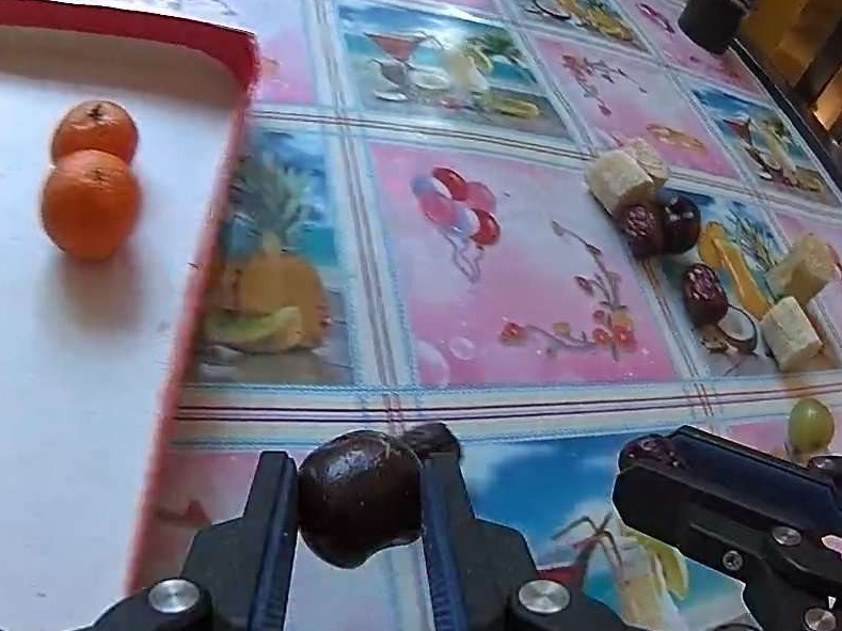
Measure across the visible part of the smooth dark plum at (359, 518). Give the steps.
Physical size ≈ 2.6 cm
Edge pixels: (359, 430), (359, 566)
Apparent size = 566 - 430 = 136 px
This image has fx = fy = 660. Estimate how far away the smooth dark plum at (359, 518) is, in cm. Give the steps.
Depth = focal length × physical size / apparent size = 660 × 2.6 / 136 = 12.6 cm
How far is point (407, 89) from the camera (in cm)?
32.0
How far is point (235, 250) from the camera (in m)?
0.230
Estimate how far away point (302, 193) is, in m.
0.255
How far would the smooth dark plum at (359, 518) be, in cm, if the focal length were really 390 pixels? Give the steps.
Depth = focal length × physical size / apparent size = 390 × 2.6 / 136 = 7.5 cm
